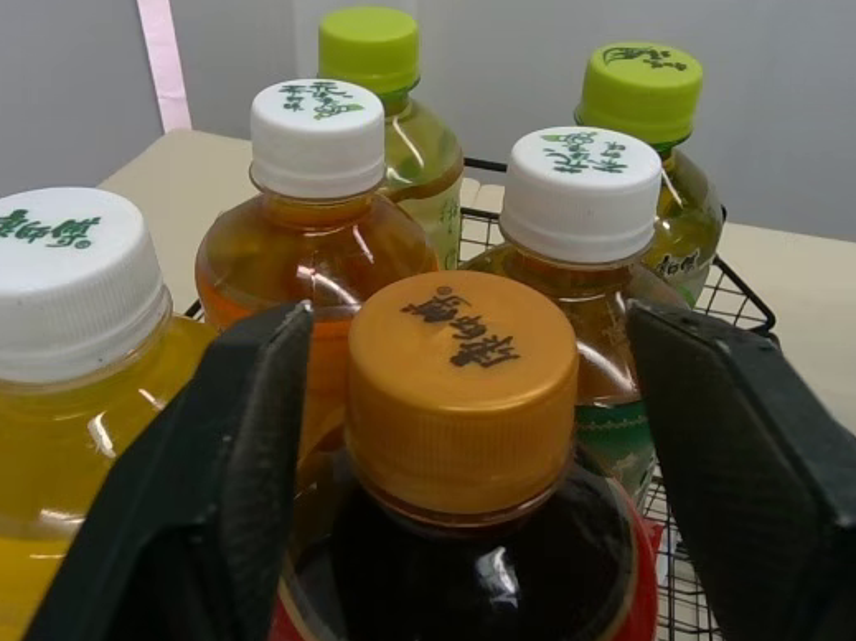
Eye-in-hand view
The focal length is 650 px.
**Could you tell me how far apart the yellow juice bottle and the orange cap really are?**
7.2 centimeters.

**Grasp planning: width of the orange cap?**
2.8 centimeters.

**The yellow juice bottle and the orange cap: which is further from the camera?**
The yellow juice bottle.

